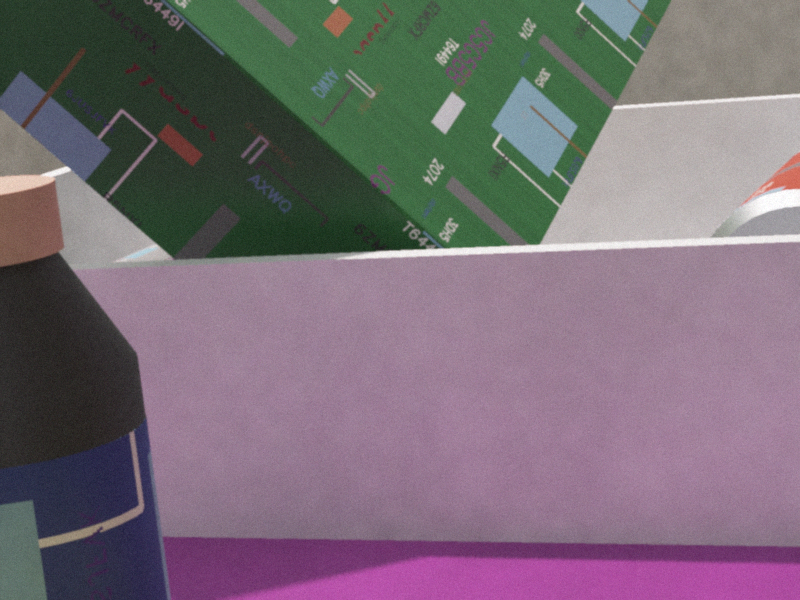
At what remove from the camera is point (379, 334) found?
19.98 inches

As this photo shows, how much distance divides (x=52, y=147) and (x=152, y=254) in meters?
0.184

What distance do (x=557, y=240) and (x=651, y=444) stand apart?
1.019ft

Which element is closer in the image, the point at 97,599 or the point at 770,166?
the point at 97,599

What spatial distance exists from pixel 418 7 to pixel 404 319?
11.2 cm

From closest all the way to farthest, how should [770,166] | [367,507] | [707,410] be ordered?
[707,410] < [367,507] < [770,166]

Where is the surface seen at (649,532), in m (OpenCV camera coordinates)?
(0.062, 0.058, 0.494)

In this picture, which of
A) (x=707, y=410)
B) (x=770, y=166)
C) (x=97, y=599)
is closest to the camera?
(x=97, y=599)

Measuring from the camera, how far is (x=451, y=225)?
52.3cm

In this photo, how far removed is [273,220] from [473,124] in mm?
67

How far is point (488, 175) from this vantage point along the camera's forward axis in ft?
1.793

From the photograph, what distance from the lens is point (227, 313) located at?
52.1cm

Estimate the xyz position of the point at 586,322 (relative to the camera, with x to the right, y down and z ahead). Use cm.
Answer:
(4.6, 0.6, 48.8)

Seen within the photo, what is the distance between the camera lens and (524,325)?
493 mm

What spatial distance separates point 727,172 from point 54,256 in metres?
0.435

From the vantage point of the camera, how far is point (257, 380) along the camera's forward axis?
523mm

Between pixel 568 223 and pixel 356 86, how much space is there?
271 mm

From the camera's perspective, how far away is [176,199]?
53.6cm

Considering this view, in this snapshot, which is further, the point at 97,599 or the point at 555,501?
the point at 555,501

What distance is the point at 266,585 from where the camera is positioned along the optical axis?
1.623ft

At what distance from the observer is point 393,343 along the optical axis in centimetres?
50.7

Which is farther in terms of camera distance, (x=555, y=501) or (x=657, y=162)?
(x=657, y=162)

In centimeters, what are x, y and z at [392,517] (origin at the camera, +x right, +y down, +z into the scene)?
(-0.2, 5.7, 51.8)
